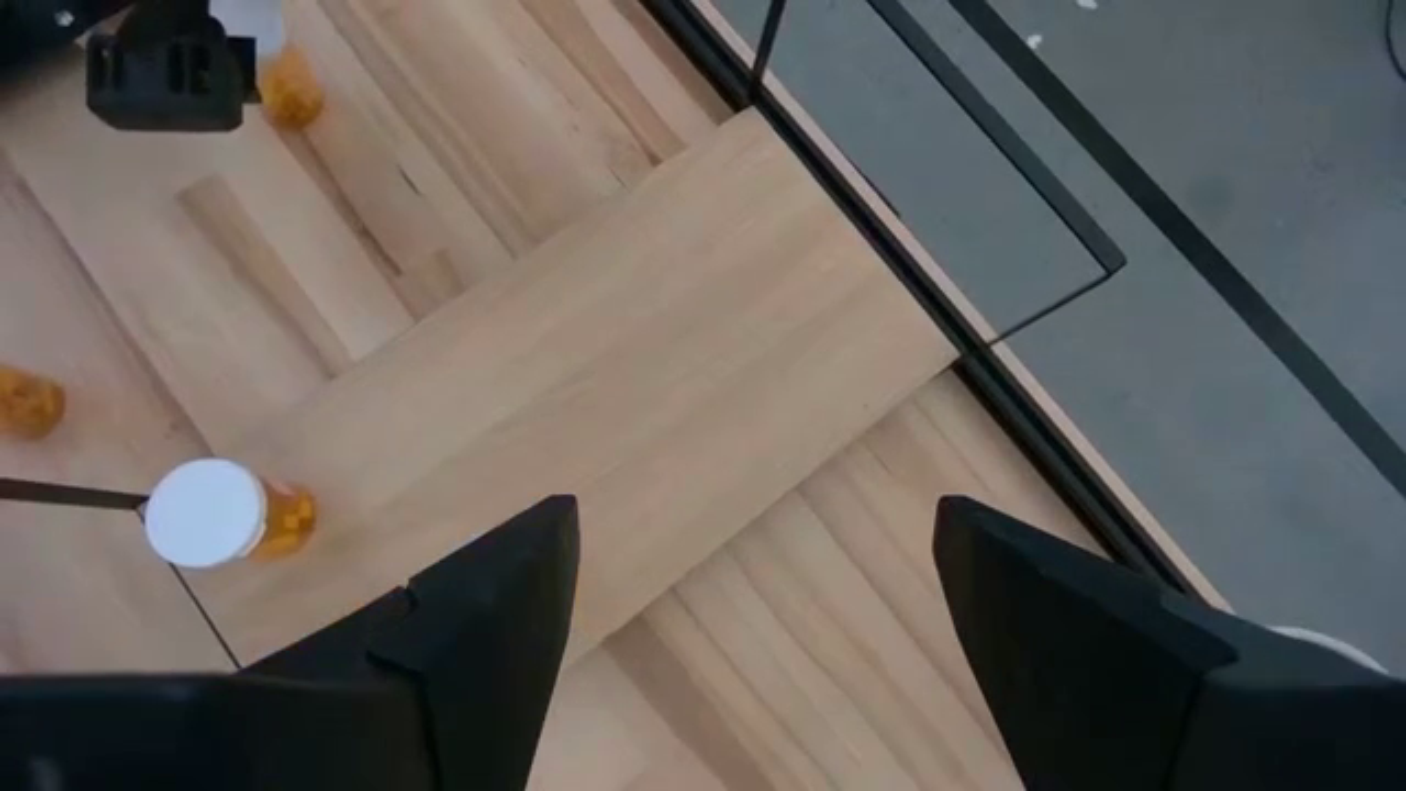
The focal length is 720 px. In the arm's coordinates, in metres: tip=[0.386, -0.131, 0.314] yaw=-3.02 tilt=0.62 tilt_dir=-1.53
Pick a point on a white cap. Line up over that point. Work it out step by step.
White cap: pixel (207, 506)
Spot straight below the gripper: (689, 567)
Gap right in the picture ≈ -0.207 m
Gap up in the picture ≈ 0.021 m
Picture right, in the arm's axes = (cos(yaw), sin(yaw)) = (cos(-3.02), sin(-3.02)) = (-0.993, -0.121)
Picture up, in the arm's axes = (-sin(yaw), cos(yaw)) = (0.121, -0.993)
Move = gap right * picture right + gap up * picture up = -0.207 * (-0.993, -0.121) + 0.021 * (0.121, -0.993) = (0.208, 0.004) m
New position = tip + move = (0.386, -0.131) + (0.208, 0.004) = (0.594, -0.127) m
Length of the move = sqrt(0.208^2 + 0.004^2) = 0.208 m
Lined up before the move (within 0.02 m)? 0.208 >= 0.02, so no
